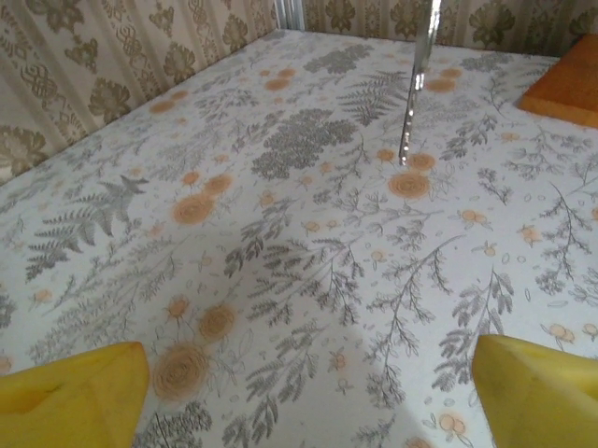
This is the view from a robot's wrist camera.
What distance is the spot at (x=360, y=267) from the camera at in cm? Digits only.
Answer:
29.7
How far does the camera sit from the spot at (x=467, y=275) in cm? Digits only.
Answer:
27.8
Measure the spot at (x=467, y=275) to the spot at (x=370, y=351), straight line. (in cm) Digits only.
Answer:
9.8
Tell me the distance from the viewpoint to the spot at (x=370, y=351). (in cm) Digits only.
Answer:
24.7
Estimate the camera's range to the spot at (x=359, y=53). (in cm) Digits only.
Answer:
60.7
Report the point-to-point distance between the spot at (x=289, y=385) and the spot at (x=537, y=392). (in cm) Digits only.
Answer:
19.2
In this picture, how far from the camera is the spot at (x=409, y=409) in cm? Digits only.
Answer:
21.8
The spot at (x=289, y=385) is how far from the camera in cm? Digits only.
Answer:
23.8
